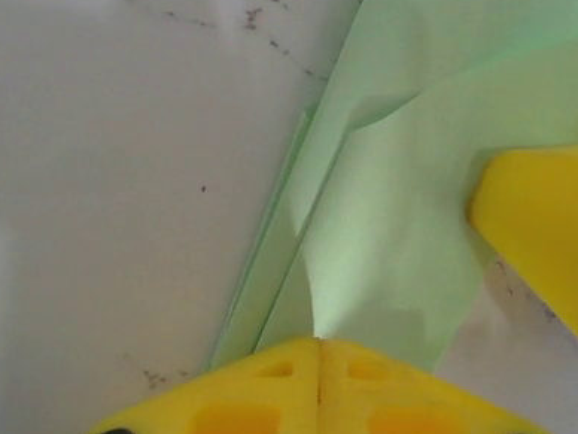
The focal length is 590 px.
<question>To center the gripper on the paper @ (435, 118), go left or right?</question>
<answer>right</answer>
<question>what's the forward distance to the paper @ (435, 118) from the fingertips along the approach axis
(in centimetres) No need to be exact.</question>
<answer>3 cm</answer>
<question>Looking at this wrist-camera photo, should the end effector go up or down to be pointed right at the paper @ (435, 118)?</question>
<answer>up</answer>
